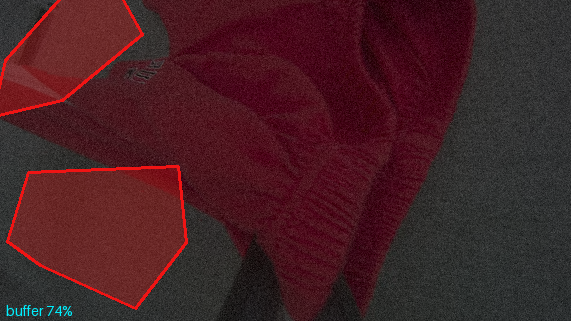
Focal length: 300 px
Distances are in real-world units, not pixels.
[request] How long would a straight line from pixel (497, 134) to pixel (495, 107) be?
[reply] 0.5 in
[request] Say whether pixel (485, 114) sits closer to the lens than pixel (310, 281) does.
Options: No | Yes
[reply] No
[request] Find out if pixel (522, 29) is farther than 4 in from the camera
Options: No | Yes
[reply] Yes
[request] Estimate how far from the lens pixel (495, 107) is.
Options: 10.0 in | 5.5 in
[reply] 5.5 in
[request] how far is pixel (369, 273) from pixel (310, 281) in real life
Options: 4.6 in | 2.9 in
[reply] 2.9 in
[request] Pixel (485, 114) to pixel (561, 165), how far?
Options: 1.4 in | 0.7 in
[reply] 1.4 in
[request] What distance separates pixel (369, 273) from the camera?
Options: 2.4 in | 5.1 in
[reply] 5.1 in
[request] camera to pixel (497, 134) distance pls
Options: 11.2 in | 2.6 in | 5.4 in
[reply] 5.4 in
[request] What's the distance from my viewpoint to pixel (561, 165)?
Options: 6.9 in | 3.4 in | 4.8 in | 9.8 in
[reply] 4.8 in
